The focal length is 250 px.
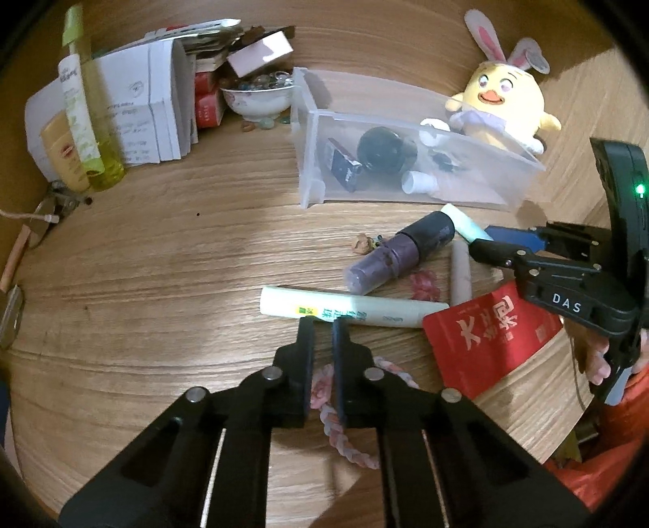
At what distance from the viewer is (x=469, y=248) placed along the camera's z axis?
17.7cm

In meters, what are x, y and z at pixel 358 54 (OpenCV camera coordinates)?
(0.052, -0.318, 0.280)

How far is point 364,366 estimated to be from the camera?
8.3 cm

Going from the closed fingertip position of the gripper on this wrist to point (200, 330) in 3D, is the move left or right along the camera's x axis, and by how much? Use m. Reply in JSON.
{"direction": "left", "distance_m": 0.068}

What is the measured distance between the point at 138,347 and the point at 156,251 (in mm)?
71

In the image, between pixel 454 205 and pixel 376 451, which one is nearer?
pixel 376 451

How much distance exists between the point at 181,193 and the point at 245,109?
0.139m

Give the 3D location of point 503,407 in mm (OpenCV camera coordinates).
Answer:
(114, 92, 108)

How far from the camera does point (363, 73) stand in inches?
12.16

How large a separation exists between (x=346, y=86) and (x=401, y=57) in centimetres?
16.8

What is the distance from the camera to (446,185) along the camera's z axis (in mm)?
193

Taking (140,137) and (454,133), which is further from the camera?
(140,137)

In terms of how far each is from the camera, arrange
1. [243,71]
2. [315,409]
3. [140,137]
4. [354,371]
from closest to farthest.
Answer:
[354,371] → [315,409] → [140,137] → [243,71]

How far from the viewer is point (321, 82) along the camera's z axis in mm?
232

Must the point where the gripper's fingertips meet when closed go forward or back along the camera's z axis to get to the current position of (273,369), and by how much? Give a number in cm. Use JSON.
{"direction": "back", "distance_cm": 5.4}

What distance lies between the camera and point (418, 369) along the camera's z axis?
0.123m

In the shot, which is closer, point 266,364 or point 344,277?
point 266,364

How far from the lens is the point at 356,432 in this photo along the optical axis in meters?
0.101

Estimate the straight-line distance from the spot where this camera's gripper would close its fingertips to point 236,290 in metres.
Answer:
0.055

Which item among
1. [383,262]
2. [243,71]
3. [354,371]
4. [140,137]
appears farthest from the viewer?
[243,71]

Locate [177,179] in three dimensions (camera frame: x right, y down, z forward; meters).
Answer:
(-0.139, -0.079, 0.197)

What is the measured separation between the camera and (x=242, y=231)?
16.7 cm

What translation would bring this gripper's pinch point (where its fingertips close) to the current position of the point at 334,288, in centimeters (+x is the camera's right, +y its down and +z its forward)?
(0.6, -1.9, 1.9)

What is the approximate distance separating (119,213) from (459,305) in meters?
0.274

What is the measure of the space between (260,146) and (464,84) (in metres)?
0.408

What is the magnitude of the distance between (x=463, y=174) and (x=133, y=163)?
337 mm

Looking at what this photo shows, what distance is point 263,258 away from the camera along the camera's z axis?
0.511 feet
